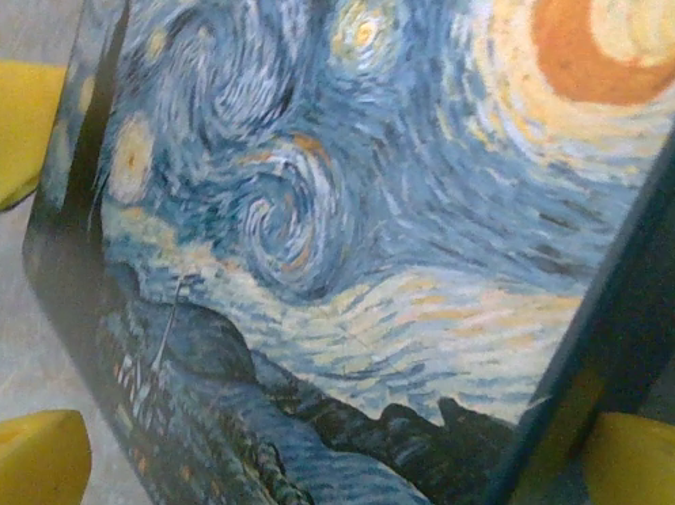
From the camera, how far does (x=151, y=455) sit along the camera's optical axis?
126 mm

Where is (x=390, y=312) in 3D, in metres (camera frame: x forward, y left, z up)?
(0.084, -0.008, -0.010)

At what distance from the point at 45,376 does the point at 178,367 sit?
0.29m

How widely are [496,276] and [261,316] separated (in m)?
0.05

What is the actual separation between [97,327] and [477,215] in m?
0.12

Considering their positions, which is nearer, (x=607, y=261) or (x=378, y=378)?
(x=607, y=261)

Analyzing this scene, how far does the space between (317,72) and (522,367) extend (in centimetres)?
6.1

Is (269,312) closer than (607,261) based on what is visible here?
No

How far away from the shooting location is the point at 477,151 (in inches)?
2.97

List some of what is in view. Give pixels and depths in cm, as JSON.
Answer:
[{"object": "tin", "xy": [412, 215], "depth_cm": 8.3}]

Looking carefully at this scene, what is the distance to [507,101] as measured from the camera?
0.07 m

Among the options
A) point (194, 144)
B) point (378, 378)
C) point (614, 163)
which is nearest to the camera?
point (614, 163)

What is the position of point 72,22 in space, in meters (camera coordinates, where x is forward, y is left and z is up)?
(0.385, 0.196, 0.171)

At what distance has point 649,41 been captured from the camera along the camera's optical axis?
0.202 ft

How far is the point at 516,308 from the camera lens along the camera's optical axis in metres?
0.07

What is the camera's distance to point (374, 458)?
0.09 m

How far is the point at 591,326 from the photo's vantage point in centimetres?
6.6

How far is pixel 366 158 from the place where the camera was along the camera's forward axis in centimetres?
8.8
